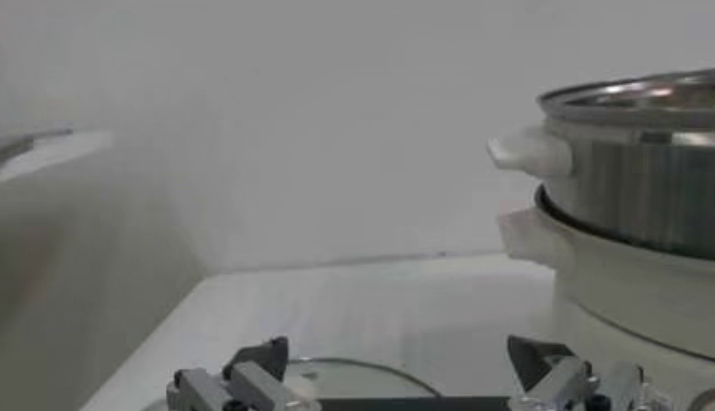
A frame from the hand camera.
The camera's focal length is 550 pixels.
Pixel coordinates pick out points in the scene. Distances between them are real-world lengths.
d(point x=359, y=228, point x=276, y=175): 12.9 centimeters.
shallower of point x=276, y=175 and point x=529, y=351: Point x=529, y=351.
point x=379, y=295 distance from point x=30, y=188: 50.0 centimeters.
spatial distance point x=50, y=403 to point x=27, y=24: 55.1 centimeters.
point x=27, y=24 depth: 69.1 centimeters.
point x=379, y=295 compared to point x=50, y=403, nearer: Point x=379, y=295.
